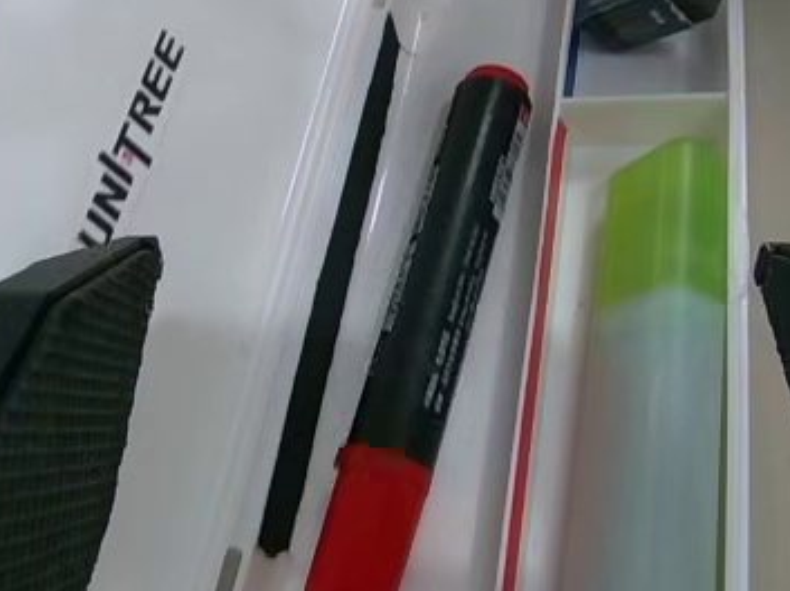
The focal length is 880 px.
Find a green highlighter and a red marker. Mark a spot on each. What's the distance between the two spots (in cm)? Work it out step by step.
Green highlighter: pixel (650, 421), depth: about 13.9 cm
Red marker: pixel (424, 336), depth: about 15.7 cm
Difference in the image plane: about 3.7 cm
Depth difference = 15.7 - 13.9 = 1.8 cm
Straight-line distance = sqrt(difference in the image plane^2 + depth difference^2) = sqrt(3.7^2 + 1.8^2) = 4.1 cm
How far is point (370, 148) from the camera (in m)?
0.191
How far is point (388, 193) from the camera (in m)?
0.187
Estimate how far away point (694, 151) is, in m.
0.160
